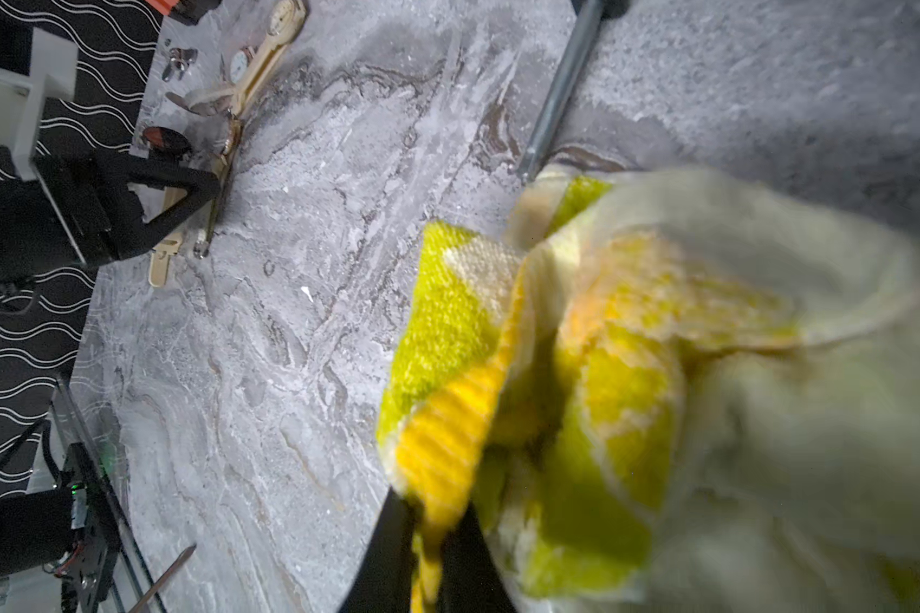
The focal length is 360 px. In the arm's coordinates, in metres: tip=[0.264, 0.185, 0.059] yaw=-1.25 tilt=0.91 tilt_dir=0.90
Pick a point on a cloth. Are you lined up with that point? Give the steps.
Cloth: at (622, 435)
Where the gripper would land, going straight down: (510, 457)
Error right in the image ≈ 0.046 m
Error up in the image ≈ 0.015 m
Image right, in the arm's axes = (cos(yaw), sin(yaw)) = (cos(-1.25), sin(-1.25)) = (0.315, -0.949)
Image up, in the arm's axes = (-sin(yaw), cos(yaw)) = (0.949, 0.315)
Move = error right · image right + error up · image up = 0.046 · (0.315, -0.949) + 0.015 · (0.949, 0.315) = (0.029, -0.039) m
Target = tip + move = (0.264, 0.185) + (0.029, -0.039) = (0.293, 0.146) m
Distance to move = √(0.029² + (-0.039)²) = 0.049 m
Lined up (within 0.02 m)? 0.049 ≥ 0.02, so no
